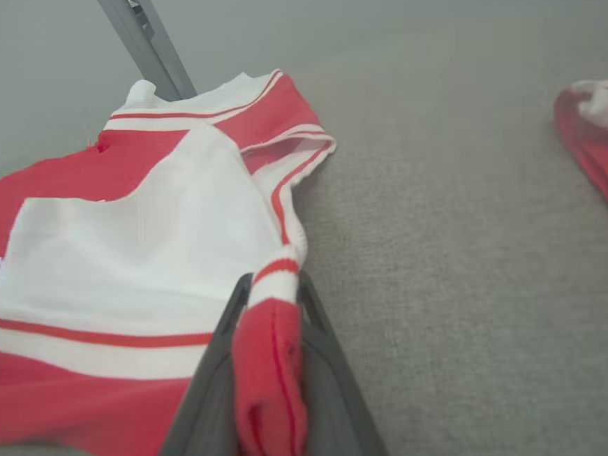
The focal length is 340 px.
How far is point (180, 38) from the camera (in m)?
0.54
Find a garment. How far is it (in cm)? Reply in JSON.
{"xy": [137, 252], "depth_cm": 16.4}
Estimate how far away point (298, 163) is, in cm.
18.8
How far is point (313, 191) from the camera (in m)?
0.18
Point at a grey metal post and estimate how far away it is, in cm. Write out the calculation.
Location: (137, 28)
Opposite edges: (123, 42), (161, 20)
Apparent size = sqrt((161 - 123)^2 + (42 - 20)^2) = 44 px
Physical size ≈ 7.1 cm
Depth = focal length * physical size / apparent size = 340 * 7.1 / 44 = 54.9 cm
